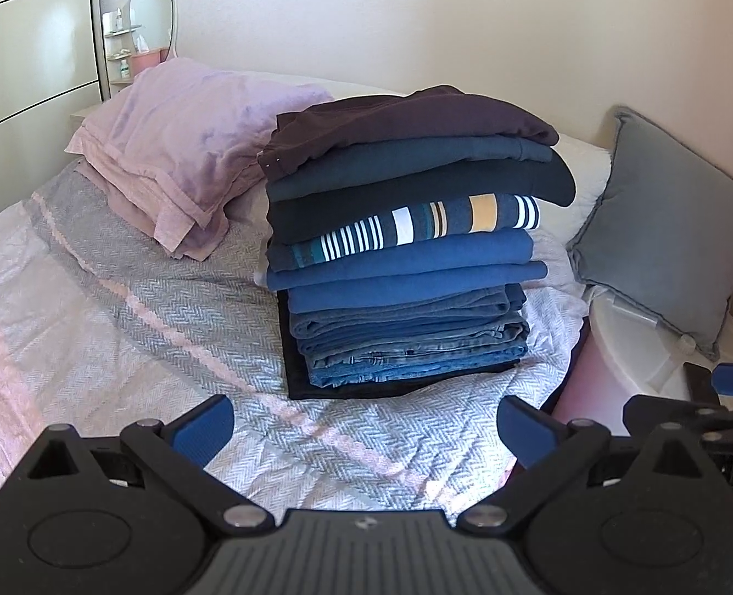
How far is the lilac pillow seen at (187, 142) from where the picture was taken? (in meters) Close to 0.752 m.
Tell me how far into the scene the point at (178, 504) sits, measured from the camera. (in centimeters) The camera is 5.9 cm from the point at (178, 504).
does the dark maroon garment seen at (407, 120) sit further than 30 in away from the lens No
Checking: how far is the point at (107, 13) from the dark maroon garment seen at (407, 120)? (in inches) About 78.0 in, straight-line.
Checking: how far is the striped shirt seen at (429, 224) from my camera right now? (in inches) 16.2 in.
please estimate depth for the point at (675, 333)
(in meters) The camera is 0.613 m from the point at (675, 333).
